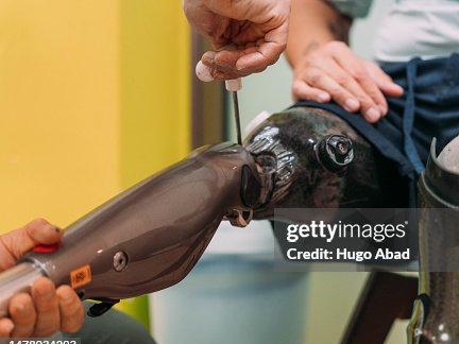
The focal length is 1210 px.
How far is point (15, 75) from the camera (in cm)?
216.1
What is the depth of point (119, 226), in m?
1.356
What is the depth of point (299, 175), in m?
1.581
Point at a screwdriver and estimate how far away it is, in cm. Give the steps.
Location: (228, 87)
Opposite edges: (201, 62), (241, 144)
Size in the image = √((241 − 201)² + (144 − 62)²) = 91 px
Real size ≈ 12.0 cm
Distance = focal length × real size ÷ size in the image = 1210 × 12.0 ÷ 91 = 159.6 cm
